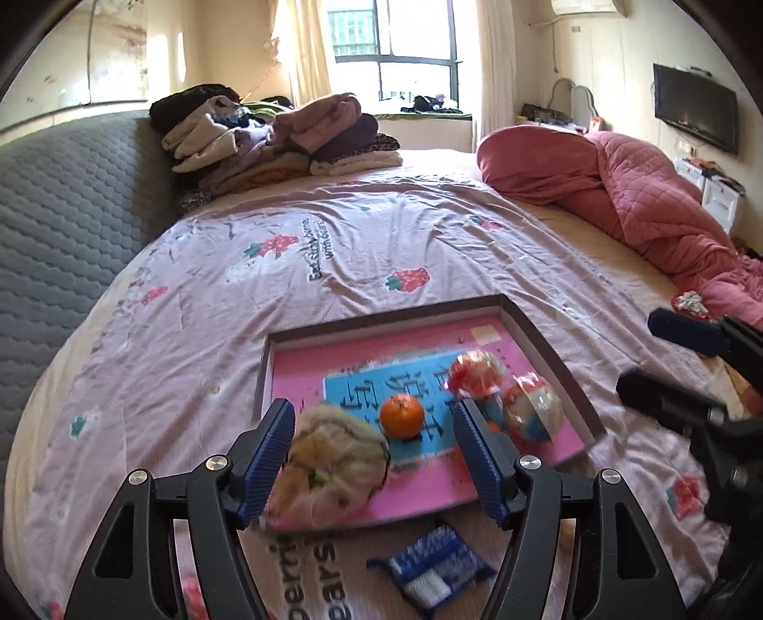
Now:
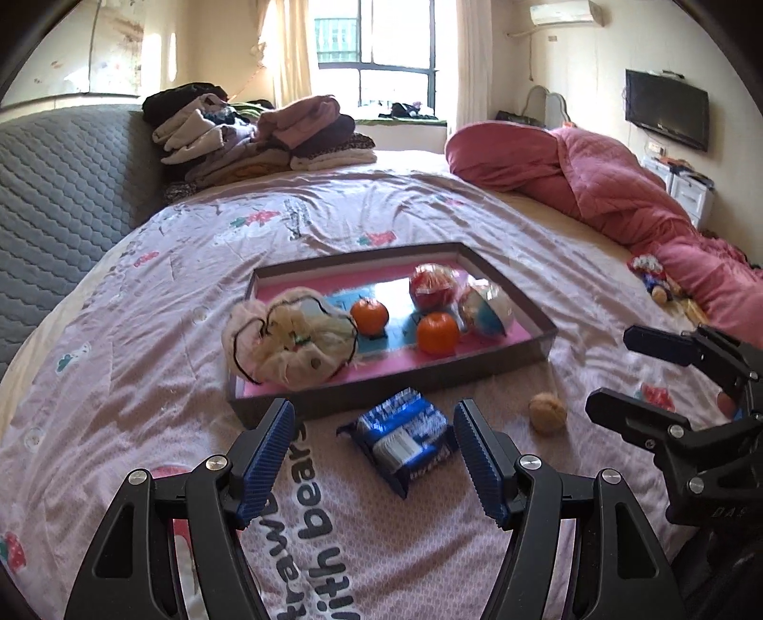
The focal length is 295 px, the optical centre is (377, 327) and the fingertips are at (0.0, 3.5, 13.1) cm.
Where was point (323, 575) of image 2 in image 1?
out of view
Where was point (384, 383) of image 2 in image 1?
[417, 519]
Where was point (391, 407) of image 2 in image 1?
[423, 548]
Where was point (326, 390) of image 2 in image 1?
[356, 527]
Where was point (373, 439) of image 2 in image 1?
[404, 581]
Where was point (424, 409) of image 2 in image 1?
[456, 549]
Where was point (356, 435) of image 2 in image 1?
[387, 571]
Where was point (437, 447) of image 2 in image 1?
[465, 584]
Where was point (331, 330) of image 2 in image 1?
[359, 459]
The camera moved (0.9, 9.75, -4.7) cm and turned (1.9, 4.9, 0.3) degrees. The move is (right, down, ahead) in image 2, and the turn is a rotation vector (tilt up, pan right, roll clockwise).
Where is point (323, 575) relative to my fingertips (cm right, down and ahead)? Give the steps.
In image 1: out of view, so can't triangulate
Depth by eye ≈ 12.9 cm
Right of the camera ≈ -3.2 cm
Down from the camera ≈ 15.0 cm
From the fingertips = (right, down, depth) − fingertips = (-3.2, 15.0, 12.9) − (0.0, 3.5, 13.1) = (-3.2, 11.5, -0.2) cm
Between the fingers? no
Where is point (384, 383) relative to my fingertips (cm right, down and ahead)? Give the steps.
In image 1: (417, 519)
Lens distortion: too large to triangulate
Depth by eye ≈ 22.0 cm
Right of the camera = (x − centre x) × depth / focal length = (384 − 377) × 22.0 / 295 = 0.5 cm
Down from the camera = (y − centre y) × depth / focal length = (383 − 327) × 22.0 / 295 = 4.2 cm
From the fingertips = (right, down, depth) − fingertips = (0.5, 4.2, 22.0) − (0.0, 3.5, 13.1) = (0.5, 0.7, 8.9) cm
Between the fingers? no
